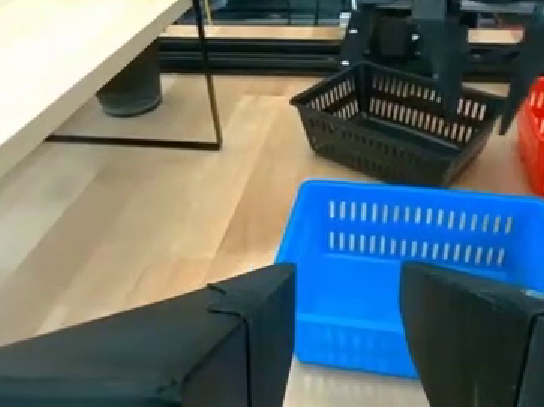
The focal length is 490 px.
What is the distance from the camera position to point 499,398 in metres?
0.066

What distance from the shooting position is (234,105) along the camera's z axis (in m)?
0.561

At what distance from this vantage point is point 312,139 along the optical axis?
1.485 ft

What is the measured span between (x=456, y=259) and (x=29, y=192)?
0.368 metres

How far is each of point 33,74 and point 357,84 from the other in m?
0.319

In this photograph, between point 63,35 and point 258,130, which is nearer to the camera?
point 63,35

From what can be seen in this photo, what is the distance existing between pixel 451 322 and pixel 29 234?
0.392 meters

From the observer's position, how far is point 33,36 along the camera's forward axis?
315mm

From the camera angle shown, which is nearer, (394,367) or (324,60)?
(394,367)

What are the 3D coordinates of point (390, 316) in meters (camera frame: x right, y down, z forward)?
(0.078, 0.074, 0.314)

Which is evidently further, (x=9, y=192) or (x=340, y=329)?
(x=9, y=192)

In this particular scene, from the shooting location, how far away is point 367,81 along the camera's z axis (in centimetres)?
49.5

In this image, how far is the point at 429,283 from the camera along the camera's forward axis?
89 millimetres

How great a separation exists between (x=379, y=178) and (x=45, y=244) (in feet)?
0.907

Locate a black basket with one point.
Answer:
(399, 132)

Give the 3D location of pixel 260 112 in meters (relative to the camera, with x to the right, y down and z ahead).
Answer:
(-0.012, -0.101, 0.543)

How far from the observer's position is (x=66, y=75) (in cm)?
26.3

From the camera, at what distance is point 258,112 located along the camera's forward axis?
543 mm
